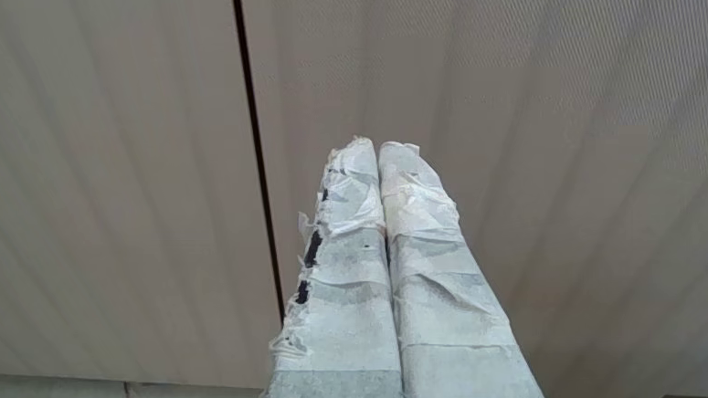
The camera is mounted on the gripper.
Out of the point at x=699, y=374 and the point at x=532, y=215, the one further from the camera is the point at x=699, y=374.
From the camera, the point at x=131, y=350 is more distant than the point at x=246, y=45 by 31.7 centimeters.
The point at x=15, y=250 sits 47.7 centimeters from the camera.
